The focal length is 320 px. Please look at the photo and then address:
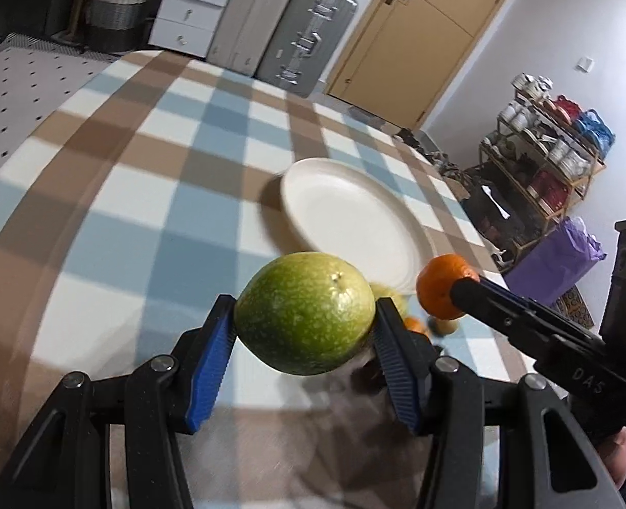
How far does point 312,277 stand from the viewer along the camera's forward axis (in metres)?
0.105

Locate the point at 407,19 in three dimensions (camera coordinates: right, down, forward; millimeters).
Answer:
(703, -1665, 1720)

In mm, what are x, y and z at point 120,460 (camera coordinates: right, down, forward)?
(-104, 119, 122)

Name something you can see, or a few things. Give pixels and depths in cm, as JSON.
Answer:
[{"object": "wooden door", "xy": [421, 28], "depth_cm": 178.0}, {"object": "large green citrus fruit", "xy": [305, 313], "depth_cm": 9.9}, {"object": "shelf rack", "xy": [549, 155], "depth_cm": 116.4}, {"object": "checked tablecloth", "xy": [134, 186], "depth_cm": 24.2}]

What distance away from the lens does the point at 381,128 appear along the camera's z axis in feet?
7.096

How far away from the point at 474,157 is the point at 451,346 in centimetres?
210.9

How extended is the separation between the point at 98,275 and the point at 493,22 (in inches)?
113.73

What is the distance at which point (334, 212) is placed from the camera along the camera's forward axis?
1.164 feet

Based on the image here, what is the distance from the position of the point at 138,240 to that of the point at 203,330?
15.5 cm

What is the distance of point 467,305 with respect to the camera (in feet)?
0.535

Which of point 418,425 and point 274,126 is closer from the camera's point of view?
point 418,425

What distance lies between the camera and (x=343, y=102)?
7.273 ft

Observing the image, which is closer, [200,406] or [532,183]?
[200,406]

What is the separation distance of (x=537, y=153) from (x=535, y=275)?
0.689 metres

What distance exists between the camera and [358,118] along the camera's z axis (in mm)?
2078

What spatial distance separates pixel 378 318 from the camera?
115mm

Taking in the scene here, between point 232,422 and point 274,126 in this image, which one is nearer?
point 232,422

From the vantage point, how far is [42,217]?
6.87 inches
